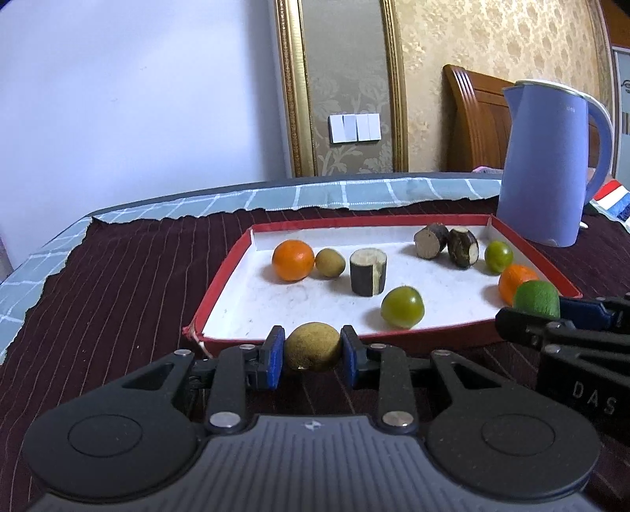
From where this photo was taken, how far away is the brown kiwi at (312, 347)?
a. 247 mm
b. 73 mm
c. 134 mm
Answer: c
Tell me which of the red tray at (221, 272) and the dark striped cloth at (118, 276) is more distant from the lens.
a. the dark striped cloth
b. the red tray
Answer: a
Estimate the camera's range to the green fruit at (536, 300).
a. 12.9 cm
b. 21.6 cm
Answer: a
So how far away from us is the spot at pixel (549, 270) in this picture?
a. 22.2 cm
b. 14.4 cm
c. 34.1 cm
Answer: a
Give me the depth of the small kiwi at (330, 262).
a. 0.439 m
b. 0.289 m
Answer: b
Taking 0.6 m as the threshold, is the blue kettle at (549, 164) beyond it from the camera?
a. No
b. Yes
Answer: a
